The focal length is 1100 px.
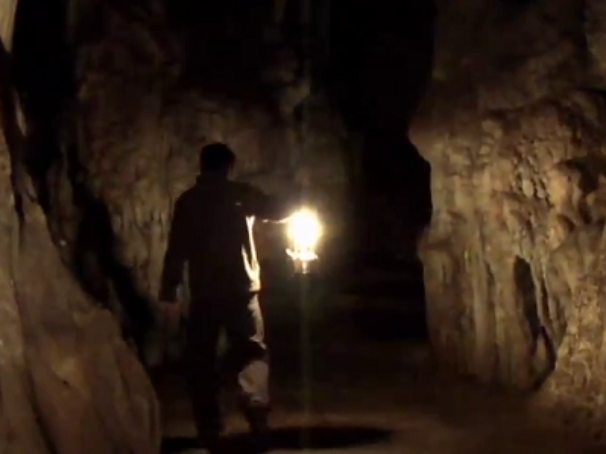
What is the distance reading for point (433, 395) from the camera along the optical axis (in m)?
10.5

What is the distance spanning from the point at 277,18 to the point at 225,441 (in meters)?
7.46

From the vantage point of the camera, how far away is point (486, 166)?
1069 centimetres

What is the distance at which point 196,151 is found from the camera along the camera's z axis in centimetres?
1316

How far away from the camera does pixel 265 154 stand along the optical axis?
1386cm

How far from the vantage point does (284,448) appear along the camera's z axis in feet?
25.8

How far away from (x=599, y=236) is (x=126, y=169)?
5869 millimetres

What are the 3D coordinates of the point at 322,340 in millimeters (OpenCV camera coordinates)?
(271, 1550, 15007)

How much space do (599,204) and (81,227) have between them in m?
6.06

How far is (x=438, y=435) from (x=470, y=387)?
2.30 m

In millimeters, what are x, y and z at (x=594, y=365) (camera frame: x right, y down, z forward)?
(2279, 1081, 8538)

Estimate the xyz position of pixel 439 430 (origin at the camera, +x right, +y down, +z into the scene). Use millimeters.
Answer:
(1081, 1608, 8688)

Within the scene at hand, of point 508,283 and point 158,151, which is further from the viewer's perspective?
point 158,151

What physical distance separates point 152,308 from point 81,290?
7.27m

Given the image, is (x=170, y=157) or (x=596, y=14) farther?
(x=170, y=157)

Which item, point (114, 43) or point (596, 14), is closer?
point (596, 14)

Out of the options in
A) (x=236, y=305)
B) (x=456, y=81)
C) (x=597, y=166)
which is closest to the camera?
(x=236, y=305)

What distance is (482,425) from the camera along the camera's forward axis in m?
8.86

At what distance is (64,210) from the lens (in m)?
12.2

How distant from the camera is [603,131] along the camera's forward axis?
9786 mm

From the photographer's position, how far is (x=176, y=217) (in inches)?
295

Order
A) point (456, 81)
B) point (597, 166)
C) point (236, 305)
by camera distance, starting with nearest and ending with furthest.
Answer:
point (236, 305) → point (597, 166) → point (456, 81)

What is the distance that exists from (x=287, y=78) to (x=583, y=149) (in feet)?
16.6
